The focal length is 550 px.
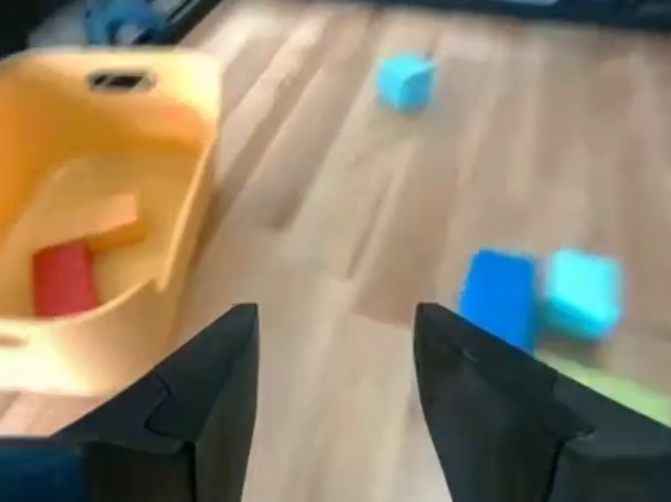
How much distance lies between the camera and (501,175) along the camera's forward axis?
375mm

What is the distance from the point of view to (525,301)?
264 mm

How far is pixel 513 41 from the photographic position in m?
0.501

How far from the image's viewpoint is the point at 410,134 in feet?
1.329

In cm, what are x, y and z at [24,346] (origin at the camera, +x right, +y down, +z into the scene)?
(-12.4, 3.8, 21.1)

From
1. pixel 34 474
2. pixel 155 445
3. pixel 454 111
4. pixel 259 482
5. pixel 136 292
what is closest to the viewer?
pixel 34 474

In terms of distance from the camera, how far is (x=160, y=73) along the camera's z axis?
0.337m

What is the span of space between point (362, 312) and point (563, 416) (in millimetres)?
231

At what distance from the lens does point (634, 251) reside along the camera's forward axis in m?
0.328

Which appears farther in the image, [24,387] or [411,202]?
[411,202]

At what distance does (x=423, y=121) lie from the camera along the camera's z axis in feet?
1.368

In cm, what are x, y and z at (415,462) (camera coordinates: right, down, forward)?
(3.4, 9.1, 24.3)

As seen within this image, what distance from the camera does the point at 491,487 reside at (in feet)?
0.255

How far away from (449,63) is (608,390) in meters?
0.318

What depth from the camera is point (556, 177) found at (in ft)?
1.225

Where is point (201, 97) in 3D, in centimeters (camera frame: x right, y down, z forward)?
(-8.2, -9.4, 33.0)

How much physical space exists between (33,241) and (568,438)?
328mm

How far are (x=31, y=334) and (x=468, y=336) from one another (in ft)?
0.576

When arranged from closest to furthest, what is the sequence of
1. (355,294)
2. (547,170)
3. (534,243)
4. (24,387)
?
(24,387), (355,294), (534,243), (547,170)

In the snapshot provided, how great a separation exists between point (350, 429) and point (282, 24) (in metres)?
0.417

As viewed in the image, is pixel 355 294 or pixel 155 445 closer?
pixel 155 445

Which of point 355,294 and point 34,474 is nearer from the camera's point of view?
point 34,474

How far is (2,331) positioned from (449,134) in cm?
31.6
